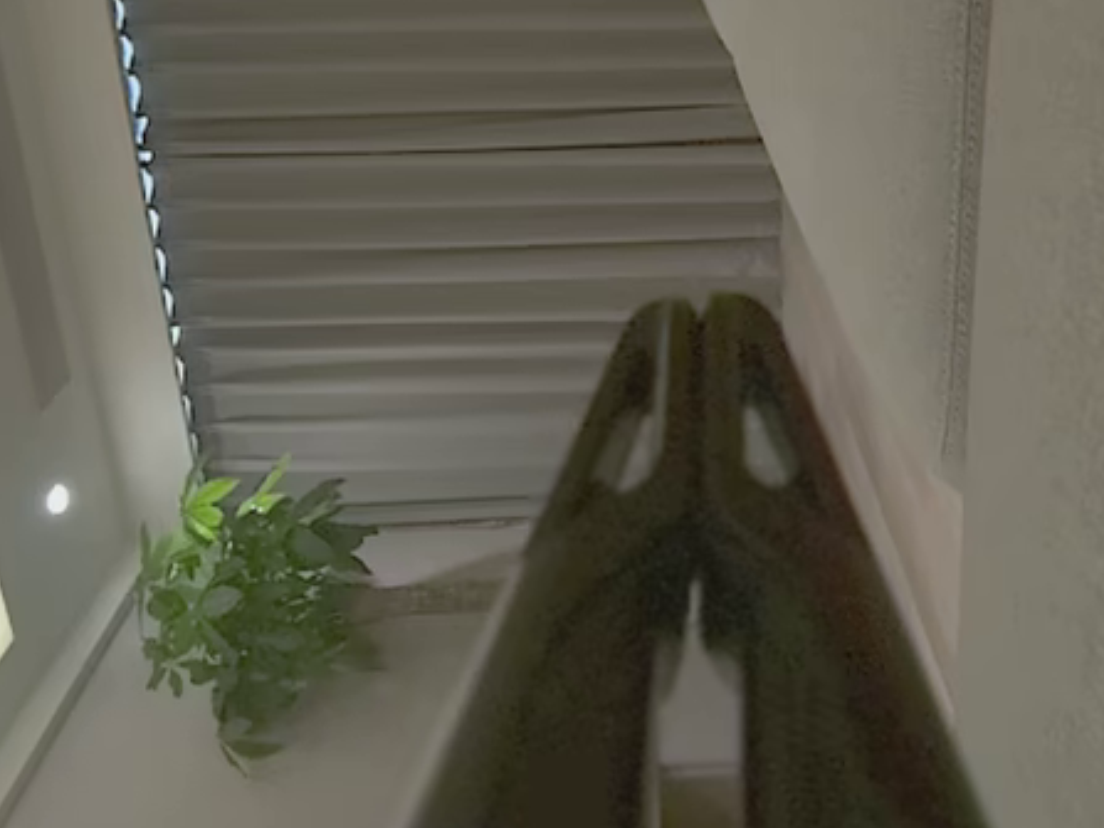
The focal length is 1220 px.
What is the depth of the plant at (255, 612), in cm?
335.7
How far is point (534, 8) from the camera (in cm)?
369.2
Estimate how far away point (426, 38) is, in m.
3.713
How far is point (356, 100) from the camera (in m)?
3.773
